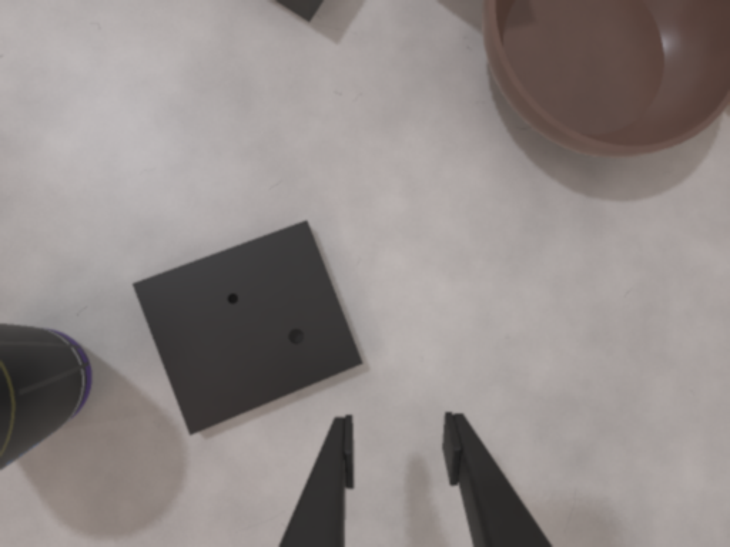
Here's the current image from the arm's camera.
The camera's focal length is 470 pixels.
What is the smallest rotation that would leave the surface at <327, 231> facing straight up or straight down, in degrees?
0

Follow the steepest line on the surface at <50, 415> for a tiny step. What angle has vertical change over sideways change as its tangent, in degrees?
85

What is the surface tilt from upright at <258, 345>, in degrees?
90

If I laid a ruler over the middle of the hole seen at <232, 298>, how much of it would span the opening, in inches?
0.2

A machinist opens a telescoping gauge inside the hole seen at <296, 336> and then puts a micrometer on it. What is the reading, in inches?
0.3

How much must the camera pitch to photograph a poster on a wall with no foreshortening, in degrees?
82

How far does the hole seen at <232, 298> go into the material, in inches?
0.4

